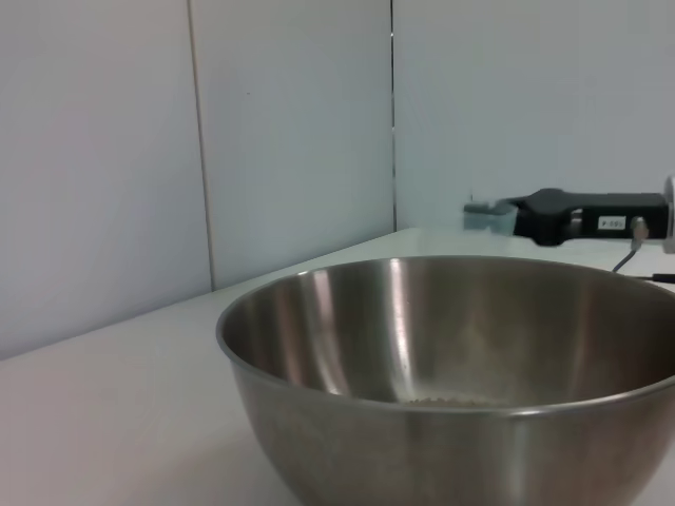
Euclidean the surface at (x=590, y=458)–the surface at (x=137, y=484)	227 millimetres.
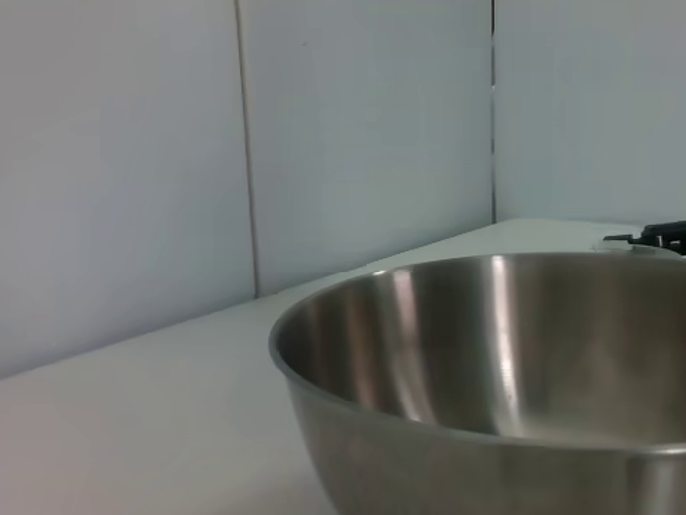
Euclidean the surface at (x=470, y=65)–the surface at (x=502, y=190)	153 millimetres.
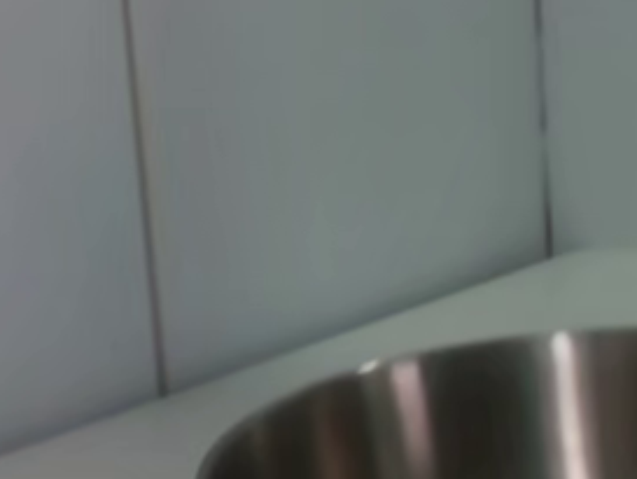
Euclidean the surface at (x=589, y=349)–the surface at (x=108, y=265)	326 millimetres.
